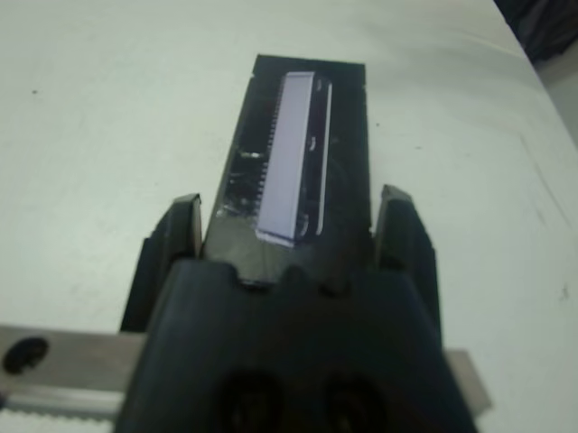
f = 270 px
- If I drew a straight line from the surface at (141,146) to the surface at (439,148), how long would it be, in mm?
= 196
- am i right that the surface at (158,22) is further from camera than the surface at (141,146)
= yes
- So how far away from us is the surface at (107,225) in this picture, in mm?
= 132
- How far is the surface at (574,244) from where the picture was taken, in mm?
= 161
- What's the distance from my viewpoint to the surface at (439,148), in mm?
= 186
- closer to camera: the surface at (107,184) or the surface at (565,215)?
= surface at (107,184)
